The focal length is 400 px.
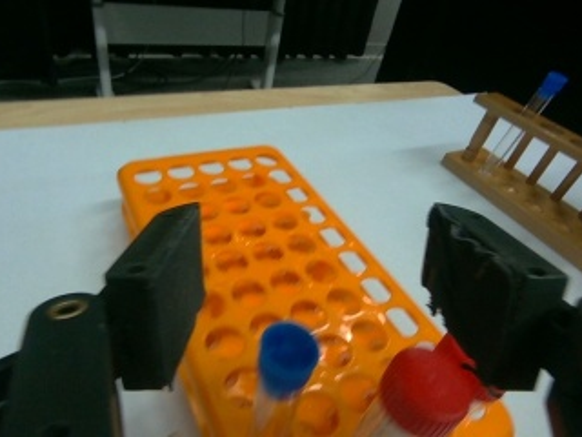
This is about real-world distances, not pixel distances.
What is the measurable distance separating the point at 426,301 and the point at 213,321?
6.67 inches

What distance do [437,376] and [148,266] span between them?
76 millimetres

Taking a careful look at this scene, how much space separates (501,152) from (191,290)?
45.4 centimetres

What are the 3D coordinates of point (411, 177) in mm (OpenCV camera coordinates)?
(128, -43, 422)

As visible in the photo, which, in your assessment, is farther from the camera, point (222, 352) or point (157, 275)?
point (222, 352)

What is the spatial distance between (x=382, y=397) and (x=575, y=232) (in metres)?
0.364

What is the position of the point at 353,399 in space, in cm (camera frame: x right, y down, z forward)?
(2.7, 7.8, 17.0)

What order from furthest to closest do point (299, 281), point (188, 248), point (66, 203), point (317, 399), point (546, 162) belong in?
point (546, 162)
point (66, 203)
point (299, 281)
point (317, 399)
point (188, 248)

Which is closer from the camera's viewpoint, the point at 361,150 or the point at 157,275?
the point at 157,275

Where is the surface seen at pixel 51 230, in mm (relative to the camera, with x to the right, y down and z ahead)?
(-167, 8, 270)

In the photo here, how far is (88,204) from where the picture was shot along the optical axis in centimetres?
29.5

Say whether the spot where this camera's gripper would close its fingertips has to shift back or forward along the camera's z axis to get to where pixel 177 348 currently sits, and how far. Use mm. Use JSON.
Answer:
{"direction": "back", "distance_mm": 33}

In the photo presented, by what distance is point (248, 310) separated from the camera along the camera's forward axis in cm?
19.4

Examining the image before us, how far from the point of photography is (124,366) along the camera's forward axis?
0.073m

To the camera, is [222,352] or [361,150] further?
[361,150]

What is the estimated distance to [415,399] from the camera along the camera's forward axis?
0.095m

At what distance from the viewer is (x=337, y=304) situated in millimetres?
210

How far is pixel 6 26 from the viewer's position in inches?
54.36

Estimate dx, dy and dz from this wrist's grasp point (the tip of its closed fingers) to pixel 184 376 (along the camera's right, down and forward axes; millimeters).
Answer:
(-53, 63, 61)

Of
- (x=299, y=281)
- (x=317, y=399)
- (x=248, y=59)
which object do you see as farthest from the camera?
(x=248, y=59)

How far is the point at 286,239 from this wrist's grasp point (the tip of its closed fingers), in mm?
124

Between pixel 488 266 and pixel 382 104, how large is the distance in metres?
0.522

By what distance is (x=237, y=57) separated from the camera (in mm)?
2331

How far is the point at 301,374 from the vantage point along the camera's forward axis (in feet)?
0.326

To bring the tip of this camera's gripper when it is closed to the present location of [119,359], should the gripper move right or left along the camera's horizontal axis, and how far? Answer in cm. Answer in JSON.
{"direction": "left", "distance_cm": 3.8}

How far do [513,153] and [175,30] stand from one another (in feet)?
5.208

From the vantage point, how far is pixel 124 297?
0.226 ft
